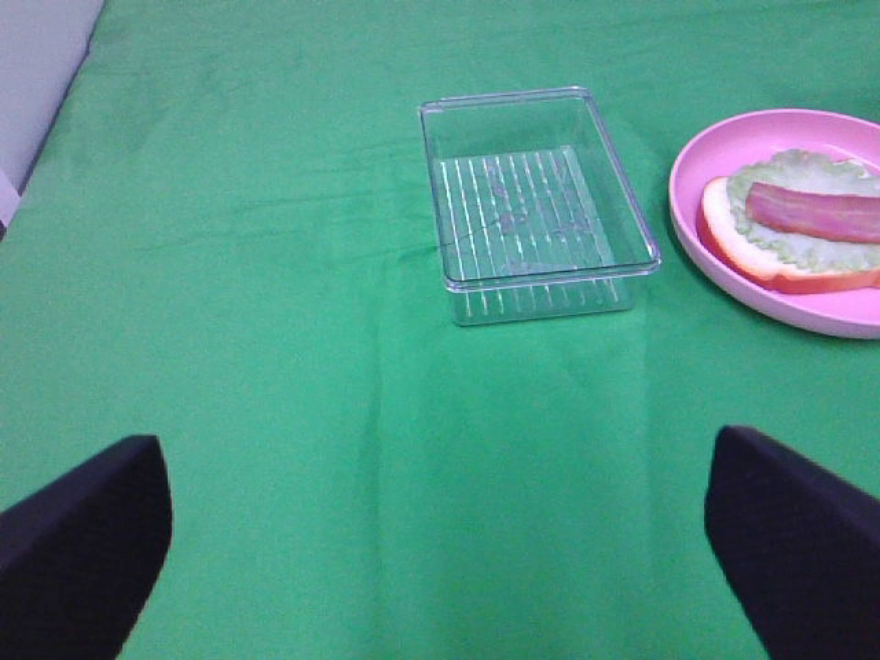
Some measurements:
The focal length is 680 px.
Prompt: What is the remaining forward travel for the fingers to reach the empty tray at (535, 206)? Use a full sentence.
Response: Looking down the gripper's axis, the fingertips are behind the empty tray at (535, 206) by 40.3 centimetres.

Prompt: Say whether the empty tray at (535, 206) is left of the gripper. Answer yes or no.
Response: No.

